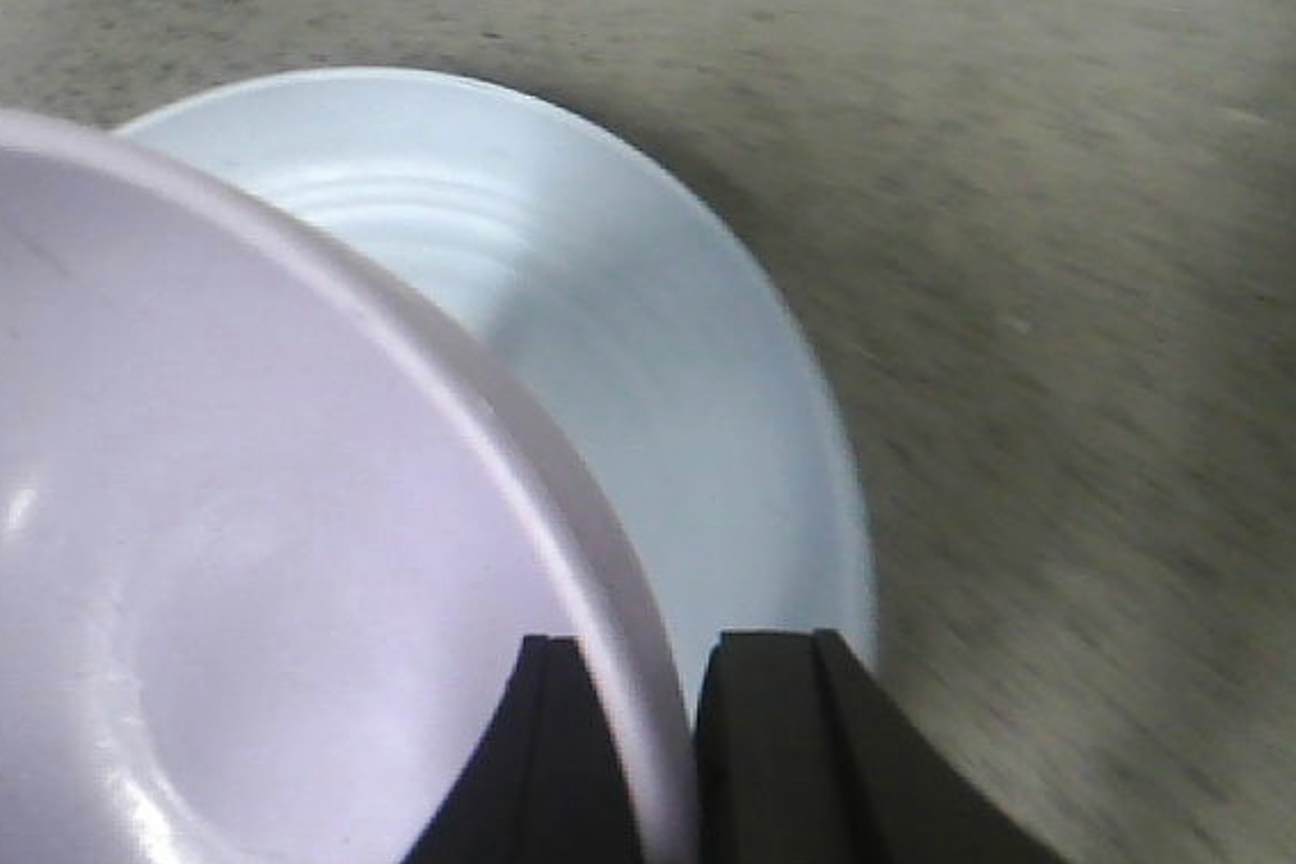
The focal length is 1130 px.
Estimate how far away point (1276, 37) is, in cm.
25.7
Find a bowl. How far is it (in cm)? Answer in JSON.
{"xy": [222, 636], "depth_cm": 15.4}
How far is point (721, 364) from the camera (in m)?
0.236
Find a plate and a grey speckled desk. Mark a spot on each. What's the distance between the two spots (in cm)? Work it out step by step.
Plate: pixel (634, 341), depth ≈ 24.3 cm
Grey speckled desk: pixel (1091, 250), depth ≈ 24.8 cm
Offset in the image plane ≈ 10.1 cm
Depth offset = 24.8 - 24.3 = 0.5 cm
Total distance = √(offset in the image plane² + depth offset²) = √(10.1² + 0.5²) = 10.1 cm
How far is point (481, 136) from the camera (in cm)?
24.9
